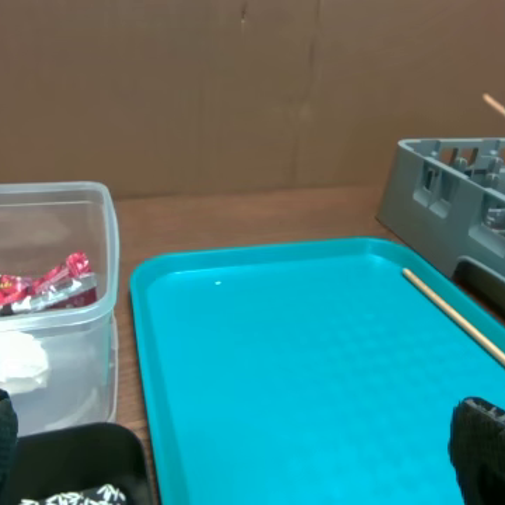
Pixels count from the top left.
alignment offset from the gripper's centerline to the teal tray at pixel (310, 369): 2.2 inches right, 6.3 inches down
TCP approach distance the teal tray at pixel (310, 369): 8.0 inches
